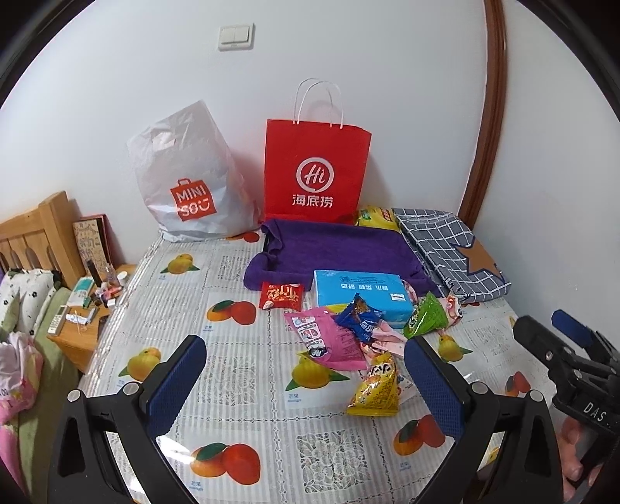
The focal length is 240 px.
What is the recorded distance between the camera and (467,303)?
1.414 feet

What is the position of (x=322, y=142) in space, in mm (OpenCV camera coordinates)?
(35, -271, 457)

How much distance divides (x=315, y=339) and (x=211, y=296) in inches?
8.36

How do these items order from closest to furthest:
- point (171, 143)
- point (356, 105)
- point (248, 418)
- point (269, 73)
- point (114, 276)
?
1. point (248, 418)
2. point (171, 143)
3. point (269, 73)
4. point (356, 105)
5. point (114, 276)

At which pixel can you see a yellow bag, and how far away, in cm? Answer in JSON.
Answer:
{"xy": [376, 217], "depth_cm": 61.9}

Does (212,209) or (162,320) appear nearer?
(162,320)

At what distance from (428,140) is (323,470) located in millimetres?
805

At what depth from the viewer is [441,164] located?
626mm

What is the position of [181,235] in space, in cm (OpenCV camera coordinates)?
(-29.4, -7.9, 50.8)

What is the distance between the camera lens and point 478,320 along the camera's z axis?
400 millimetres

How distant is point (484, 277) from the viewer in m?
0.481

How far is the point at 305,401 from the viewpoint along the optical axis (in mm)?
266

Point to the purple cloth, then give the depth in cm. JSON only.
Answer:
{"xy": [337, 252], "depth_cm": 53.6}

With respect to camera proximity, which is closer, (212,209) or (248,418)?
(248,418)

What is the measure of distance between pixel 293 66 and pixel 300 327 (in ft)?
1.951

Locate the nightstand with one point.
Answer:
(83, 310)

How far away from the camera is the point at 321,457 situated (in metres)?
0.210

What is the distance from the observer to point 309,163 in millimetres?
489

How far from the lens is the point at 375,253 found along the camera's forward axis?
54.4cm

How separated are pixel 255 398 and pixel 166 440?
0.132 meters
